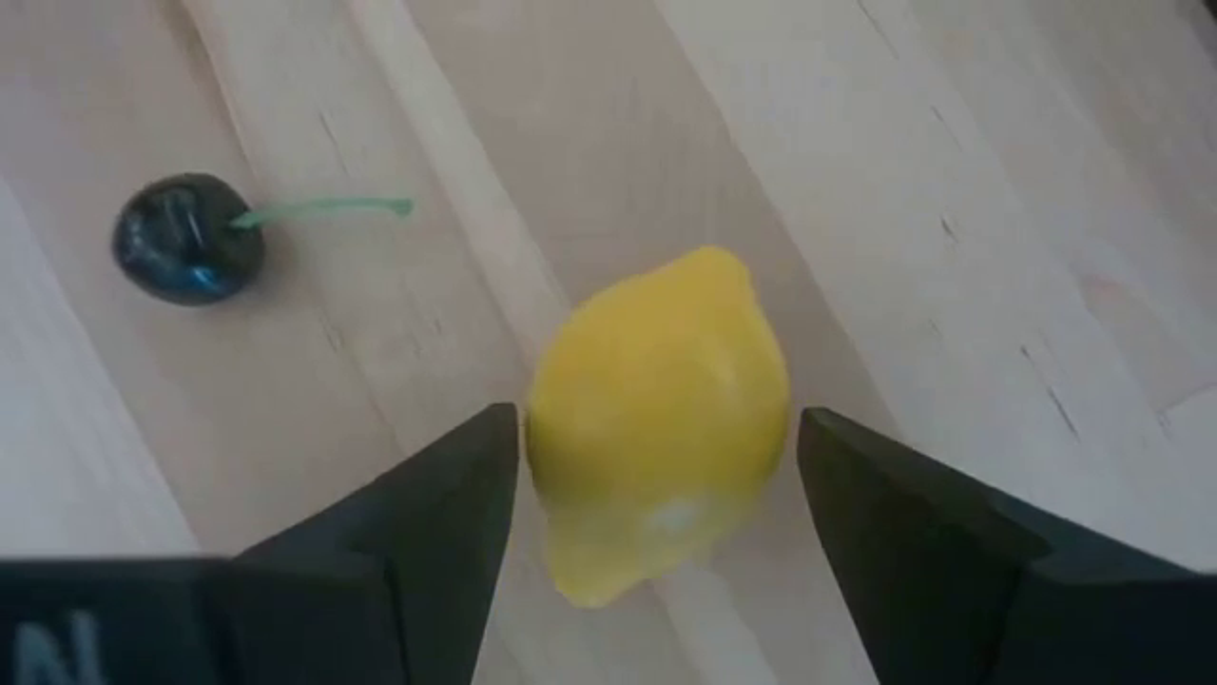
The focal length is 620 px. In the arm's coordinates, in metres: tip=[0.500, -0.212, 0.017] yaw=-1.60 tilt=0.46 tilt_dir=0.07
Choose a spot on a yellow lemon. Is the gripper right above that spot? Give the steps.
Yellow lemon: at (656, 423)
Going straight down, the gripper lands at: (671, 446)
Offset right in the picture ≈ -0.002 m
Offset up in the picture ≈ 0.005 m
Picture right, in the arm's axes = (cos(yaw), sin(yaw)) = (cos(-1.60), sin(-1.60)) = (-0.029, -1.000)
Picture up, in the arm's axes = (-sin(yaw), cos(yaw)) = (1.000, -0.029)
Move = offset right · picture right + offset up · picture up = -0.002 · (-0.029, -1.000) + 0.005 · (1.000, -0.029) = (0.005, 0.002) m
Target = tip + move = (0.500, -0.212) + (0.005, 0.002) = (0.505, -0.210) m
Distance to move = √(0.005² + 0.002²) = 0.005 m
Lined up (within 0.02 m)? 0.005 < 0.02, so yes
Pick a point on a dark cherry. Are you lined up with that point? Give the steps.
Dark cherry: at (183, 236)
Going straight down, the gripper lands at: (671, 446)
Offset right in the picture ≈ -0.091 m
Offset up in the picture ≈ 0.038 m
Picture right, in the arm's axes = (cos(yaw), sin(yaw)) = (cos(-1.60), sin(-1.60)) = (-0.029, -1.000)
Picture up, in the arm's axes = (-sin(yaw), cos(yaw)) = (1.000, -0.029)
Move = offset right · picture right + offset up · picture up = -0.091 · (-0.029, -1.000) + 0.038 · (1.000, -0.029) = (0.041, 0.090) m
Target = tip + move = (0.500, -0.212) + (0.041, 0.090) = (0.541, -0.122) m
Distance to move = √(0.041² + 0.090²) = 0.099 m
Lined up (within 0.02 m)? 0.099 ≥ 0.02, so no
